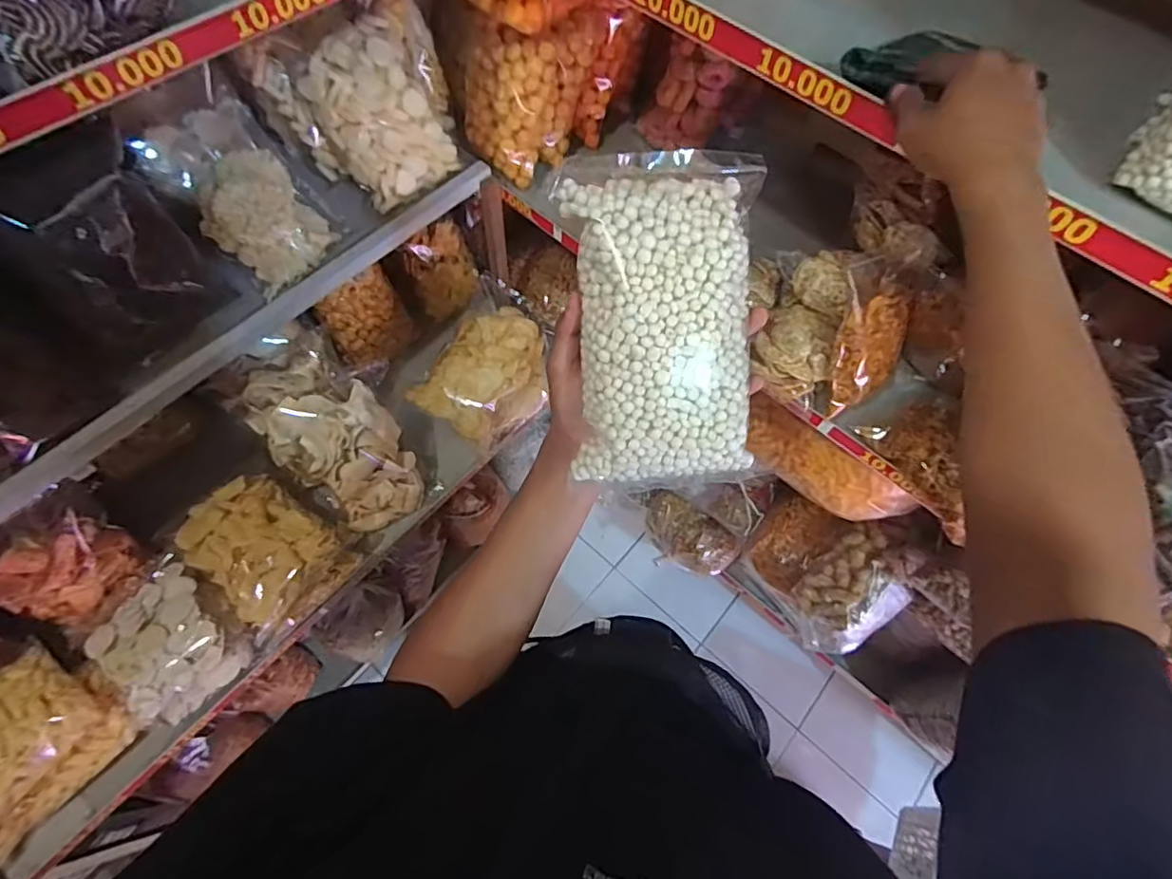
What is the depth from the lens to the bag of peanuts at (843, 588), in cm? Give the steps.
Opposite edges: (798, 623), (895, 546)
Actual size across the view ≈ 21.6 cm
Size in the image = sqrt((895 - 798)^2 + (623 - 546)^2) = 124 px
Focal length ≈ 560 px
Depth = focal length * actual size / size in the image = 560 * 21.6 / 124 = 97.5 cm
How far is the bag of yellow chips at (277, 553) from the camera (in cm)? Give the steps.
Opposite edges: (212, 492), (317, 604)
Actual size across the view ≈ 23.2 cm
Size in the image = sqrt((317 - 212)^2 + (604 - 492)^2) = 154 px
Depth = focal length * actual size / size in the image = 560 * 23.2 / 154 = 84.4 cm
